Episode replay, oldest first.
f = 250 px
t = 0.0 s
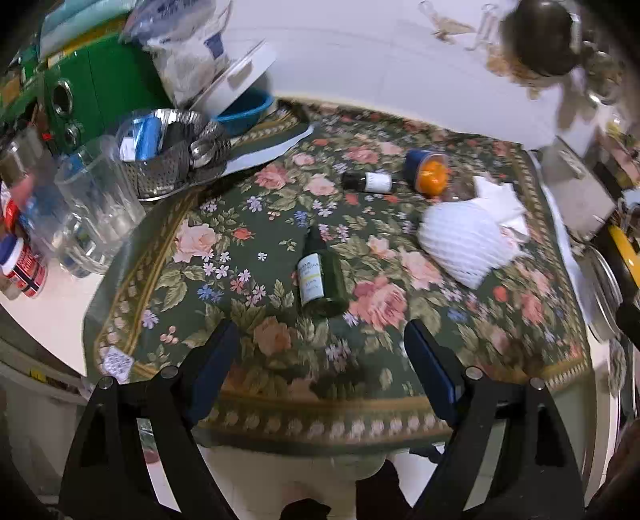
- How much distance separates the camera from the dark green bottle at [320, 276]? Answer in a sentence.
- It's about 8.5 inches away.
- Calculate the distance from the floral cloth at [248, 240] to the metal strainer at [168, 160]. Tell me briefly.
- Around 5.3 inches.
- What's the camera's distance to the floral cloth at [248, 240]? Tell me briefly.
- Around 10.3 inches.
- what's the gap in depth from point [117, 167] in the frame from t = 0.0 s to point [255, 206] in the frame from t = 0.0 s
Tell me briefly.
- Just about 4.9 inches.
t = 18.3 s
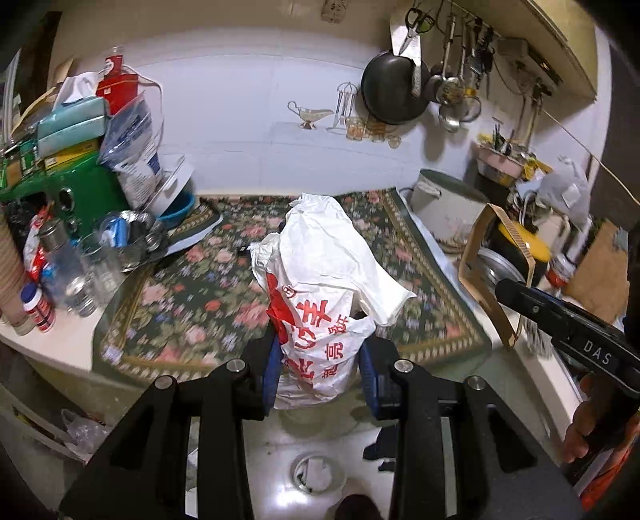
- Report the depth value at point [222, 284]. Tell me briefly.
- 17.1 inches.
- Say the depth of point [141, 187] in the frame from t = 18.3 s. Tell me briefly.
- About 16.5 inches from the camera.
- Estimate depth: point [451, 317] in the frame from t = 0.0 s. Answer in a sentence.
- The camera is 9.3 inches from point [451, 317] in the frame from t = 0.0 s.
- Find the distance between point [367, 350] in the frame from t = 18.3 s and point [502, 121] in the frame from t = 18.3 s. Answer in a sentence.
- That's roughly 40.1 inches.
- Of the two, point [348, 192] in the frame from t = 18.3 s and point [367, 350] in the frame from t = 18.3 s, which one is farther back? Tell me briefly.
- Probably point [348, 192] in the frame from t = 18.3 s.
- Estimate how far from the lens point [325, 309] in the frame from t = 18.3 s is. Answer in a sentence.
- The camera is 3.8 inches from point [325, 309] in the frame from t = 18.3 s.
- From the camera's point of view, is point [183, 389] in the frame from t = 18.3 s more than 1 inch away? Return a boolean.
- true
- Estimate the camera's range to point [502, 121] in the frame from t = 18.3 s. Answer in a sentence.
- It's 24.5 inches away.
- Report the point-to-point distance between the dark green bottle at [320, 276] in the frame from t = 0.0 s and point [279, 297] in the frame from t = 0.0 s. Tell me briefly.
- roughly 1.8 inches
